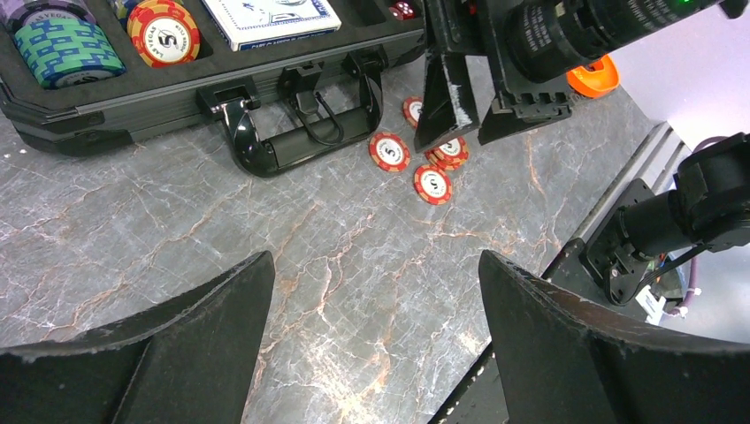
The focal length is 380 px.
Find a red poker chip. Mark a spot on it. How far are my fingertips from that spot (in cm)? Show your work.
Where the fingertips would meet: at (376, 261), depth ≈ 14.9 cm
Red poker chip: at (389, 154), depth ≈ 33.9 cm
Forward = object depth - fingertip depth = 33.9 - 14.9 = 19.0 cm
Right of the fingertips ≈ 0.9 cm
Down from the fingertips ≈ -7.1 cm
Distance = √(forward² + right² + down²) = √(19.0² + 0.9² + (-7.1)²) = 20.3 cm
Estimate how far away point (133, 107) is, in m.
0.213
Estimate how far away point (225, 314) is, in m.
0.101
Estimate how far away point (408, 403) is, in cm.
26.5
